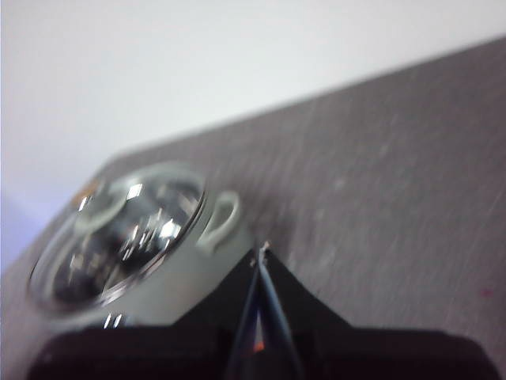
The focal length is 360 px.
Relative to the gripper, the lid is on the left.
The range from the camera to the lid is 52.4 cm.
